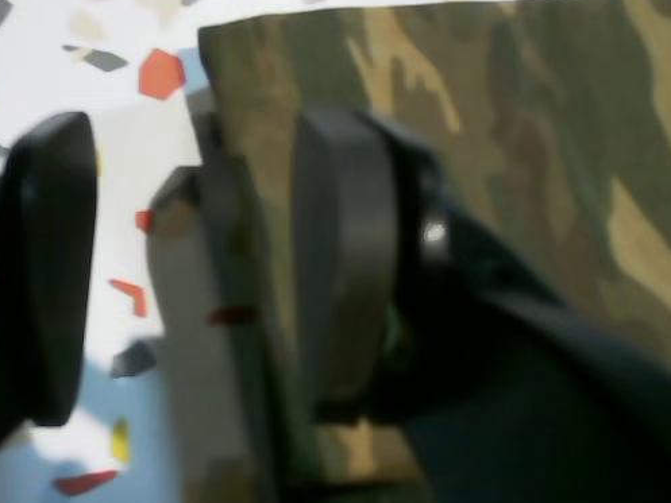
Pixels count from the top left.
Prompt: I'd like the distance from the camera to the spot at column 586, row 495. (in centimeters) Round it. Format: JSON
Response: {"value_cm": 7}

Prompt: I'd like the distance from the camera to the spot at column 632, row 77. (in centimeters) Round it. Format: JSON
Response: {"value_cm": 20}

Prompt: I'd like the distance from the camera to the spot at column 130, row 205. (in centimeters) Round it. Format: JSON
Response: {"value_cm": 18}

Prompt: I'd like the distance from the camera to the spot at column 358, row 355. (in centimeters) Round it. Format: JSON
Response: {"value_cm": 9}

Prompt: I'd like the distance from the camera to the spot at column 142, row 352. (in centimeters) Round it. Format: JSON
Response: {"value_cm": 17}

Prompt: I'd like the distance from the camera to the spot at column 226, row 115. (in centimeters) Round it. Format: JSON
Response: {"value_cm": 17}

